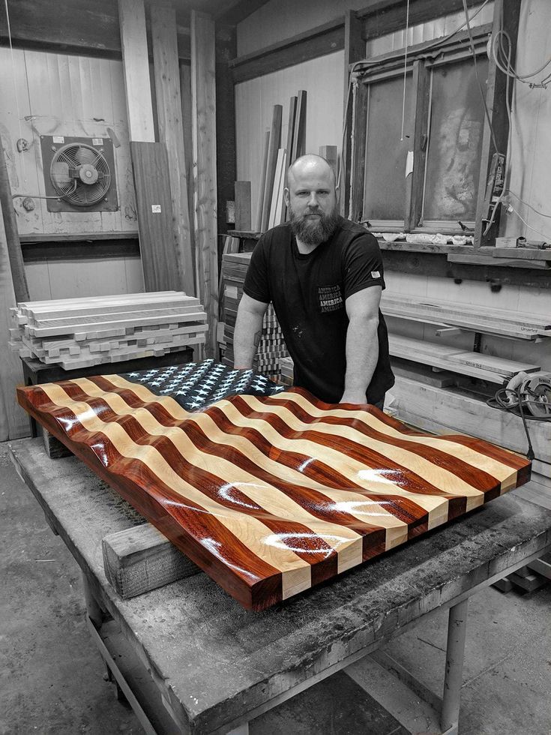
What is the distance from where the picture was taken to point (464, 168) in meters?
3.59

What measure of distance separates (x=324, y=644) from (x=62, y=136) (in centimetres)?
531

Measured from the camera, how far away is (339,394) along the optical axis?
261 centimetres

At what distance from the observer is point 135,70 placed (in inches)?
204

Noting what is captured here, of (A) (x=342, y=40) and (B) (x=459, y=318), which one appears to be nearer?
(B) (x=459, y=318)

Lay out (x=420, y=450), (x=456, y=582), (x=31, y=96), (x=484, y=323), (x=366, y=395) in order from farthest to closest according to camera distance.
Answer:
1. (x=31, y=96)
2. (x=484, y=323)
3. (x=366, y=395)
4. (x=420, y=450)
5. (x=456, y=582)

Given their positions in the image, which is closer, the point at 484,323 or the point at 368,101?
the point at 484,323

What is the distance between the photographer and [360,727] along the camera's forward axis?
206 cm

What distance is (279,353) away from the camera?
4773mm

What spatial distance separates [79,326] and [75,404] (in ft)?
7.05

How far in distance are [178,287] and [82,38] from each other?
2357 mm

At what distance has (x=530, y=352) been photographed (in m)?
3.28

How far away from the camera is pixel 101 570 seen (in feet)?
4.16

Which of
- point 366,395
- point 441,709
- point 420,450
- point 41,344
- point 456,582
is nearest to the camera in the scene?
point 456,582

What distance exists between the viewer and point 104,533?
1.42 metres

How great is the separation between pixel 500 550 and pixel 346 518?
0.37 metres

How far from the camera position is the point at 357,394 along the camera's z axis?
6.92ft

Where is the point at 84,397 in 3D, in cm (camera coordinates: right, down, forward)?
(-66, 10, 196)

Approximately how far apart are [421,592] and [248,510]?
15.4 inches

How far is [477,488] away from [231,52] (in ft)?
19.1

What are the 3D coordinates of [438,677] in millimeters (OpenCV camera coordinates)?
(660, 1251, 2307)

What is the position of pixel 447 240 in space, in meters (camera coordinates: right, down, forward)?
(1.06, -0.78, 3.52)

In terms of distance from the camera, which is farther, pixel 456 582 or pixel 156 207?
pixel 156 207
